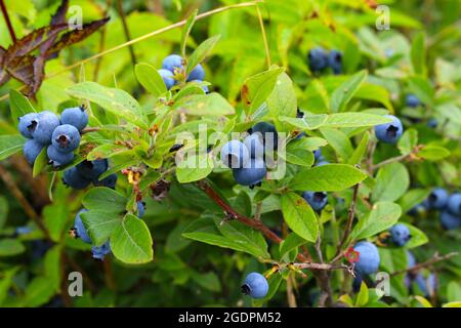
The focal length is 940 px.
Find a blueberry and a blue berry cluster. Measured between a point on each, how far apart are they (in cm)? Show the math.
Blueberry: pixel (250, 172), depth ≈ 25.6 cm
Blue berry cluster: pixel (52, 134), depth ≈ 25.7 cm
Offset across the image ≈ 5.5 cm
Depth offset = 25.7 − 25.6 = 0.1 cm
Total distance = √(offset across the image² + depth offset²) = √(5.5² + 0.1²) = 5.5 cm
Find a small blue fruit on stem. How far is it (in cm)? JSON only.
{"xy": [255, 286], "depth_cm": 26.7}
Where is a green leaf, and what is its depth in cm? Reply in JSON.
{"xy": [111, 101], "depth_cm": 25.1}
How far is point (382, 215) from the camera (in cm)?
29.5
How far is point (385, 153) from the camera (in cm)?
35.9
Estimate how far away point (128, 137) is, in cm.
26.4
